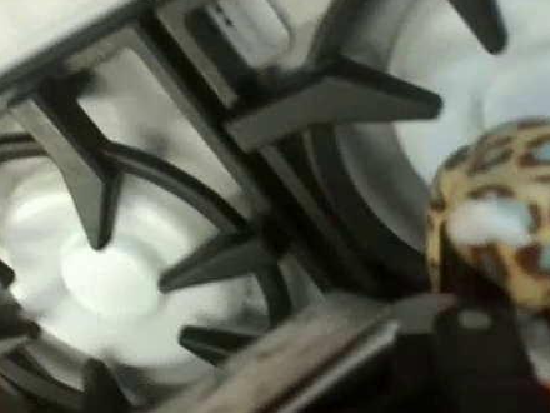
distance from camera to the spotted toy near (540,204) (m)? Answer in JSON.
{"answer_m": 0.146}
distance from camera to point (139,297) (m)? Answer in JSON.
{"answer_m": 0.273}
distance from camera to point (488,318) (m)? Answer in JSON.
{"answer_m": 0.127}
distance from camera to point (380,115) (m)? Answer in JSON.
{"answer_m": 0.201}
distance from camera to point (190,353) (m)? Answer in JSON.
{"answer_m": 0.283}
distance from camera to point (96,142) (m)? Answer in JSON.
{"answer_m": 0.235}
